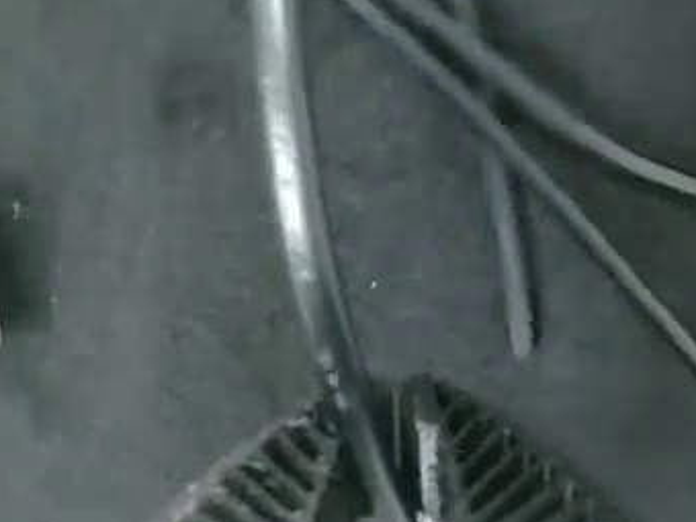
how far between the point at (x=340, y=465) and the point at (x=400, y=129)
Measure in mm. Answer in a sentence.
The real-world distance between the point at (x=340, y=465) and the point at (x=400, y=129) is approximately 61 mm.
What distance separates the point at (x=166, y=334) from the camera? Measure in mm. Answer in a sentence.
The camera is separated from the point at (x=166, y=334) by 173 mm.
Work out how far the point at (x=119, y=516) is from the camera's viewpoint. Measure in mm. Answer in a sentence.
In this image, the depth of the point at (x=119, y=516) is roughly 190 mm.
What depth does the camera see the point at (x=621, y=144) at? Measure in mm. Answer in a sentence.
The estimated depth of the point at (x=621, y=144) from the camera is 150 mm.
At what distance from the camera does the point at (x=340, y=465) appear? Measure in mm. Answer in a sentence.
The z-distance from the camera to the point at (x=340, y=465) is 114 mm.
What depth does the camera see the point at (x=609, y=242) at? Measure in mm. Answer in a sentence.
The distance from the camera to the point at (x=609, y=242) is 157 mm.
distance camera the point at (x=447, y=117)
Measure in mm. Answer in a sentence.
The depth of the point at (x=447, y=117) is 151 mm.
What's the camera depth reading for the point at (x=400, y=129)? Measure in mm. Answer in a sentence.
In this image, the depth of the point at (x=400, y=129) is roughly 153 mm.
